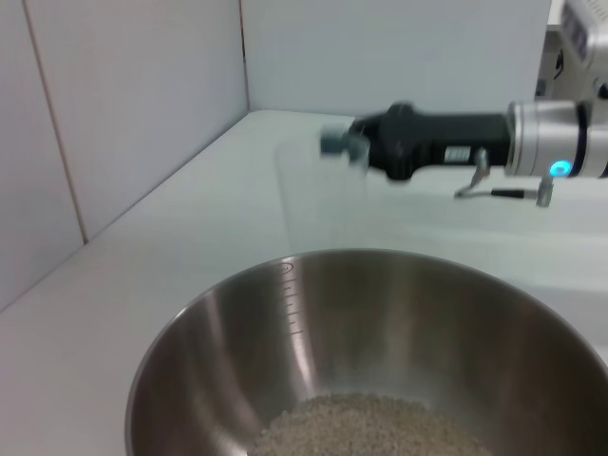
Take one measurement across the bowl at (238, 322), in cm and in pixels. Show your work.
Actual size ≈ 22.1 cm
Opposite edges: (147, 352), (595, 352)
Apparent size = 595 - 147 = 448 px
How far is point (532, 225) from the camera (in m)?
0.550
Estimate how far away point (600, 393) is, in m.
0.275
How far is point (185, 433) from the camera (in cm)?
30.8
